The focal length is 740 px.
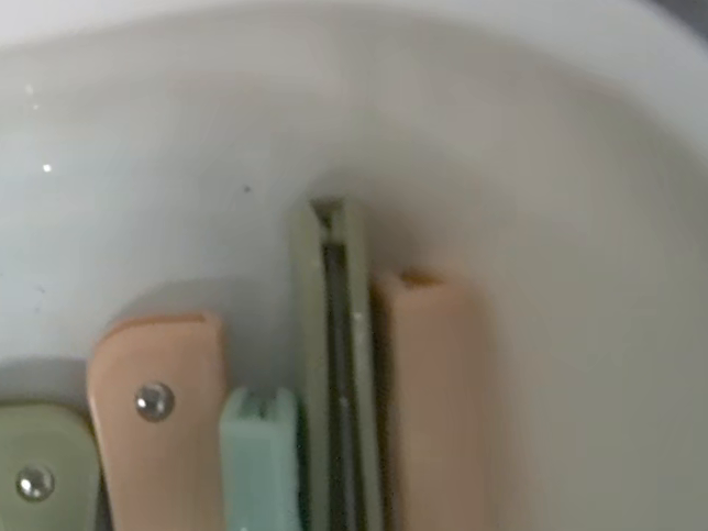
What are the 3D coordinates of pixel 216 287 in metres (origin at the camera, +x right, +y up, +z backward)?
(-0.022, -0.003, -0.119)

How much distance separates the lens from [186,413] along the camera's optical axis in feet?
0.353

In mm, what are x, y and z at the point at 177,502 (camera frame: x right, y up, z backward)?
(-26, -33, -110)

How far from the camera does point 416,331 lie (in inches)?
4.16

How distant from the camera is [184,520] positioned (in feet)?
0.363

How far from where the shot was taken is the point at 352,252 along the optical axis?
104 mm

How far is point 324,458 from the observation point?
107mm

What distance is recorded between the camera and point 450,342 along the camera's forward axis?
10.8cm

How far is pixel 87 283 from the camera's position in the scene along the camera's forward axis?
0.112 metres

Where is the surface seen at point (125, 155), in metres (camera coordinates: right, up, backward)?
(-0.034, 0.016, -0.111)

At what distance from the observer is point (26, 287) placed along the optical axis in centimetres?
10.8

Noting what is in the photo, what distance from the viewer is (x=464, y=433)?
11.1 cm
